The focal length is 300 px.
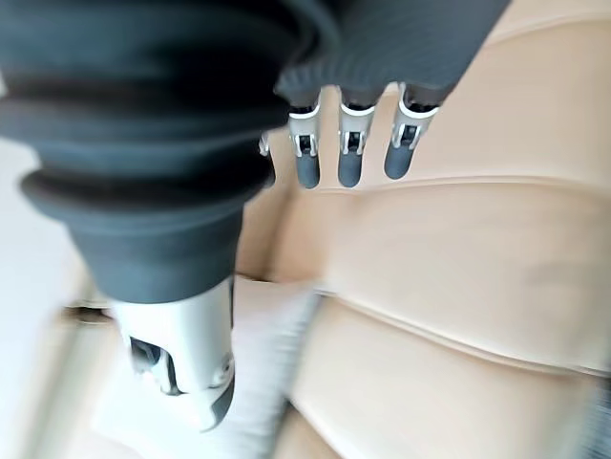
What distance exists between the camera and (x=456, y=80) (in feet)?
0.25

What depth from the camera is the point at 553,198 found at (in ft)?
1.09

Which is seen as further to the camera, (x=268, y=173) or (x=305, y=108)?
(x=305, y=108)

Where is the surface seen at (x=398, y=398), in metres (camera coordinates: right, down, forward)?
(0.127, 0.182, 0.358)

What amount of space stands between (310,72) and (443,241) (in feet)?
1.14

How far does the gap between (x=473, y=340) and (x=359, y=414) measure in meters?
0.17

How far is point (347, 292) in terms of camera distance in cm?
46.2

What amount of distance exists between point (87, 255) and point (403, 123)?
134 millimetres

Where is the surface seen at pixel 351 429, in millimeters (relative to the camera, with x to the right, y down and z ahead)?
(79, 244, 397)

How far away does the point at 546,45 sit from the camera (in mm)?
357

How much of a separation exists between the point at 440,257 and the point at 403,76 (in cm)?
33.2

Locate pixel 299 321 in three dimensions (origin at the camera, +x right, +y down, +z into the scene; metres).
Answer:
(0.013, 0.136, 0.530)

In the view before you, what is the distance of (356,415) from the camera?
1.296 feet

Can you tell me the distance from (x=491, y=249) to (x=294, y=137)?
301 mm

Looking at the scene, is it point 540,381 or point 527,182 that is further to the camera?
point 527,182

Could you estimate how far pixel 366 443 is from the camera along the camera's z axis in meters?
0.38

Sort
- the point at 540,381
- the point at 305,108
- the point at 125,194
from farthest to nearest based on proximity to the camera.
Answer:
the point at 540,381
the point at 305,108
the point at 125,194

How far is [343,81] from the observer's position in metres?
0.07

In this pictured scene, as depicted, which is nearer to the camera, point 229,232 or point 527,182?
point 229,232

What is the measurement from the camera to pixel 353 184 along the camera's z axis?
0.19m

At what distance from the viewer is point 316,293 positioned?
1.696ft

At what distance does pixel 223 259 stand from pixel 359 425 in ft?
1.32

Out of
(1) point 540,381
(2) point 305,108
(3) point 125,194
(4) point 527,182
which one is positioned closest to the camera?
(3) point 125,194
